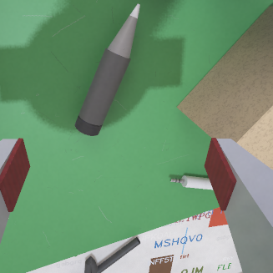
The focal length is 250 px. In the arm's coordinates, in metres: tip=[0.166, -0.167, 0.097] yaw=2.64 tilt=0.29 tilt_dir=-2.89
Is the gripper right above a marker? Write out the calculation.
Marker: pixel (107, 79)
Where the gripper would land: (88, 79)
Gap right in the image: about 0.011 m
Gap up in the image: about 0.005 m
Image right, in the arm's axes = (cos(yaw), sin(yaw)) = (cos(2.64), sin(2.64)) = (-0.877, 0.481)
Image up, in the arm's axes = (-sin(yaw), cos(yaw)) = (-0.481, -0.877)
Move = gap right * image right + gap up * image up = 0.011 * (-0.877, 0.481) + 0.005 * (-0.481, -0.877) = (-0.012, 0.001) m
Goal = tip + move = (0.166, -0.167) + (-0.012, 0.001) = (0.154, -0.166) m
Distance to move = sqrt((-0.012)^2 + 0.001^2) = 0.012 m
Lined up (within 0.02 m)? 0.012 < 0.02, so yes
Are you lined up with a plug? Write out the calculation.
Plug: pixel (193, 182)
Where the gripper would land: (88, 79)
Gap right in the image: about 0.088 m
Gap up in the image: about -0.098 m
Image right, in the arm's axes = (cos(yaw), sin(yaw)) = (cos(2.64), sin(2.64)) = (-0.877, 0.481)
Image up, in the arm's axes = (-sin(yaw), cos(yaw)) = (-0.481, -0.877)
Move = gap right * image right + gap up * image up = 0.088 * (-0.877, 0.481) + (-0.098) * (-0.481, -0.877) = (-0.030, 0.128) m
Goal = tip + move = (0.166, -0.167) + (-0.030, 0.128) = (0.136, -0.039) m
Distance to move = sqrt((-0.030)^2 + 0.128^2) = 0.131 m
Lined up (within 0.02 m)? 0.131 >= 0.02, so no
